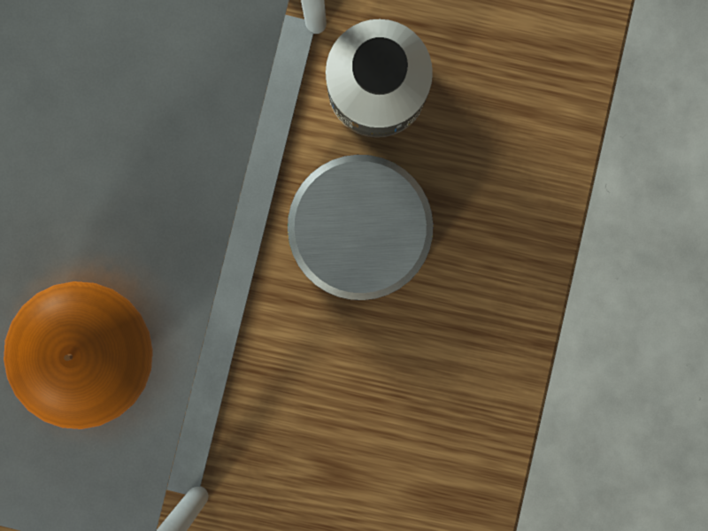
Q1. How far back from the lens is the can at (360, 227) in meters? Just the number.
A1. 1.31

Q2. Checking: how far is pixel (657, 402) from my camera right now in meters? Just the number.
A2. 2.17

Q3. Say the depth of the bottle at (378, 77). (Unit: meters) Just the number.
A3. 1.21

Q4. From where this photo was taken, how far away is pixel (455, 190) in meters? Just the number.
A4. 1.35

Q5. Need depth of pixel (290, 447) from the camera. (Unit: meters) Just the number.
A5. 1.34

Q6. Any idea how far the bottle at (378, 77) is from the can at (360, 227) in meters? Just the number.
A6. 0.13

